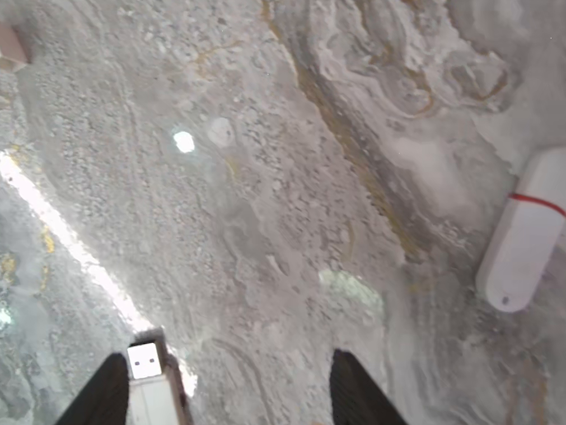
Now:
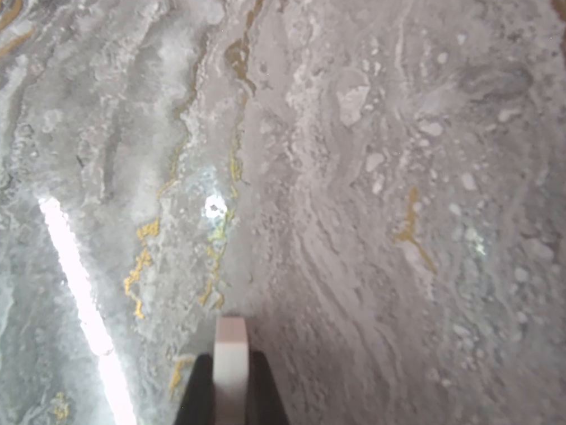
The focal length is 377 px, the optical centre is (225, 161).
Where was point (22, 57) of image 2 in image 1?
out of view
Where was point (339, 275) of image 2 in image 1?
out of view
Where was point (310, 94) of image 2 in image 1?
out of view
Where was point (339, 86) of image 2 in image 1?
out of view
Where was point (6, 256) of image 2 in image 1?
out of view
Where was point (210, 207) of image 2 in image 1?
out of view
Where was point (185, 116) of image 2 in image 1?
out of view
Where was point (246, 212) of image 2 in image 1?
out of view
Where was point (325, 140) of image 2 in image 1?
out of view
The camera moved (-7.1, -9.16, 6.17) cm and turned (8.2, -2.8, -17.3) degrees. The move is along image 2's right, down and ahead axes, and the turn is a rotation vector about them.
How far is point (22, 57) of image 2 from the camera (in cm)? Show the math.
Match in image 1: out of view, so can't triangulate
Estimated depth ≈ 11.4 cm
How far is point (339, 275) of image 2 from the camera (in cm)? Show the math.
Match in image 1: out of view, so can't triangulate
Estimated depth ≈ 9.9 cm
